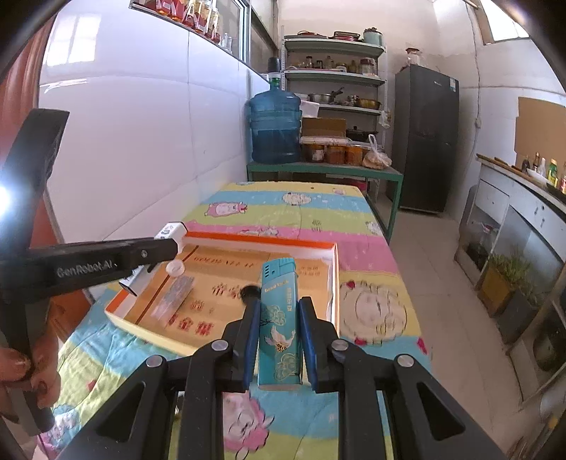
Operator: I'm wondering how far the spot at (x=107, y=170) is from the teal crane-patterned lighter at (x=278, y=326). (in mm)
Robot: 397 mm or so.
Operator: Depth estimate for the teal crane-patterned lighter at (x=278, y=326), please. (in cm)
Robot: 11.1 cm.
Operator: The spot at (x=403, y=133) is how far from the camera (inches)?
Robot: Roughly 62.3 in from the viewpoint.
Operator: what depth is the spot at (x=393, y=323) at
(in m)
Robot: It's about 0.248 m away.
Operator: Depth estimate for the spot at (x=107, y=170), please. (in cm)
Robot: 27.9 cm or so.
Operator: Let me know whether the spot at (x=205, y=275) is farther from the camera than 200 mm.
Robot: yes
